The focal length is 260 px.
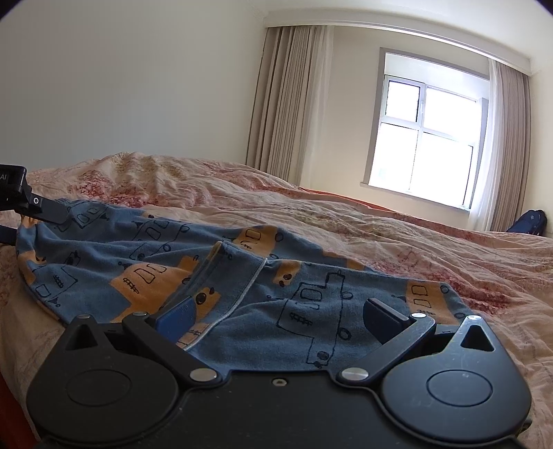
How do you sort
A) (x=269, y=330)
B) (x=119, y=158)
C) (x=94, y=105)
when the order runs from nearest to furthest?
(x=269, y=330) < (x=119, y=158) < (x=94, y=105)

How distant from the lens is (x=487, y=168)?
1.94 m

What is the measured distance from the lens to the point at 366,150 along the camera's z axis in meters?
2.49

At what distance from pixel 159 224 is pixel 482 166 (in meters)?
2.99

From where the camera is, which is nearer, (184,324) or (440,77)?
(184,324)

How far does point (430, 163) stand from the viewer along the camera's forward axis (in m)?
2.79

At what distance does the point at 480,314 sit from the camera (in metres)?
0.19

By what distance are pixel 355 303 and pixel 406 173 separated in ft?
10.74

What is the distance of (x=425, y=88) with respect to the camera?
2573mm

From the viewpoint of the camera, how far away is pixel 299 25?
2224 mm

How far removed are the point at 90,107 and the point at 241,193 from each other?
4.231ft

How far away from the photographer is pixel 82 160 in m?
1.11

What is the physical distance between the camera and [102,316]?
119 mm

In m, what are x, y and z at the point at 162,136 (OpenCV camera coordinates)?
(-0.856, -0.742, 1.647)

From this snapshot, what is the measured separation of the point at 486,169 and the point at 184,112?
2883mm

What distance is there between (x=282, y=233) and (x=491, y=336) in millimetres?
226

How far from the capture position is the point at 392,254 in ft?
1.04

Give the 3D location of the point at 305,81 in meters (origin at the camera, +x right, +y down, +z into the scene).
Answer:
(0.273, -1.672, 2.387)

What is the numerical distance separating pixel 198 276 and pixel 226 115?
8.089ft

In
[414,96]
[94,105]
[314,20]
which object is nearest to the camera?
[94,105]

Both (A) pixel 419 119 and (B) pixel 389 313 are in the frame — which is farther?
(A) pixel 419 119

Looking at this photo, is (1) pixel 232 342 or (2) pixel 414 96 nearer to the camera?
(1) pixel 232 342

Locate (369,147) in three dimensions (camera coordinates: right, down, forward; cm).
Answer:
(93.1, -94.0, 246.9)
